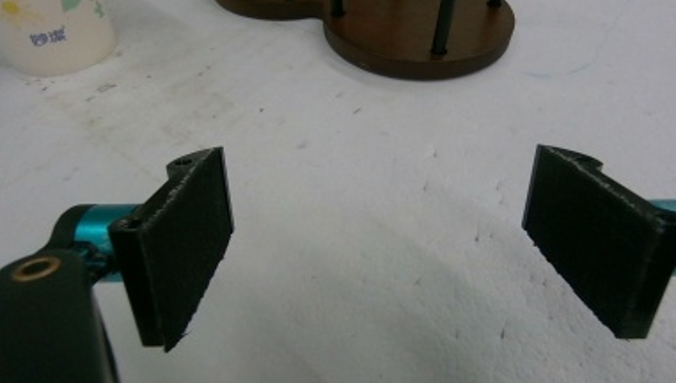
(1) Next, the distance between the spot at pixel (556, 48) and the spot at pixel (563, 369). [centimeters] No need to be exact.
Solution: 17 cm
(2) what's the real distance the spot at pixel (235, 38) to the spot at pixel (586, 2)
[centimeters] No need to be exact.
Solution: 22 cm
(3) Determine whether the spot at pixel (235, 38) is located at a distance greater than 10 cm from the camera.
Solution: yes
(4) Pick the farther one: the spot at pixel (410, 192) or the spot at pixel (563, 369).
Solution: the spot at pixel (410, 192)
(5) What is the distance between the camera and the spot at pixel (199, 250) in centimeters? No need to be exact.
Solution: 9 cm
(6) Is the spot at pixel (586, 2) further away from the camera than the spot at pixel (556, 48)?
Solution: yes
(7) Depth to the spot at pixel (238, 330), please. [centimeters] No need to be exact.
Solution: 12 cm
